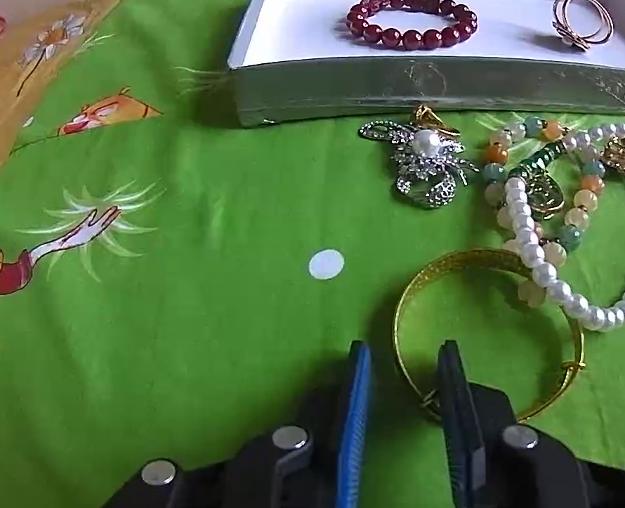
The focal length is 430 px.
Question: What's the 3D distance the spot at (395, 126) to the spot at (212, 391)? (in millimeters) Leave out the unit.
Answer: 132

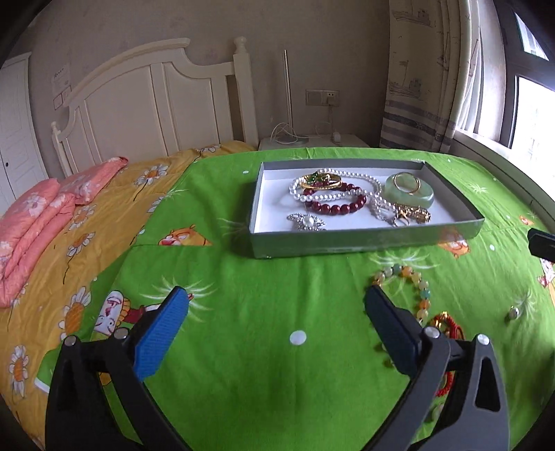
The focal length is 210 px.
Question: What's the 3D distance the spot at (213, 368) to the spot at (301, 249)? (in millimeters) Leave out the unit.
Answer: 127

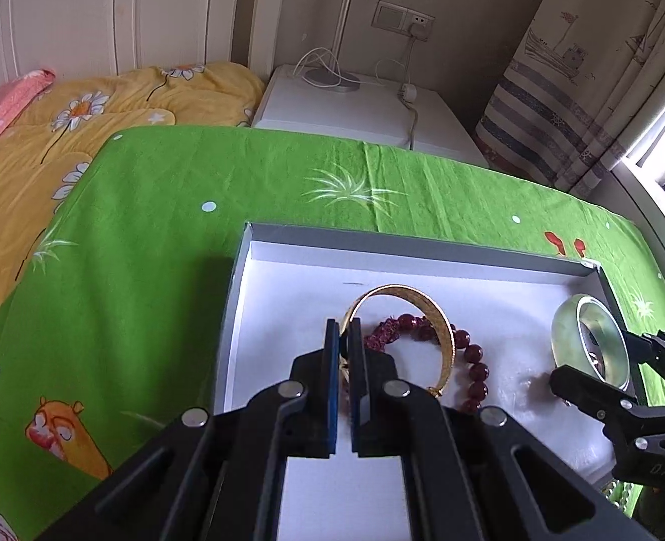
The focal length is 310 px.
Question: What's the 3D distance the spot at (257, 335) to the spot at (311, 197)? (in millimeters) Leave out the unit.
Answer: 114

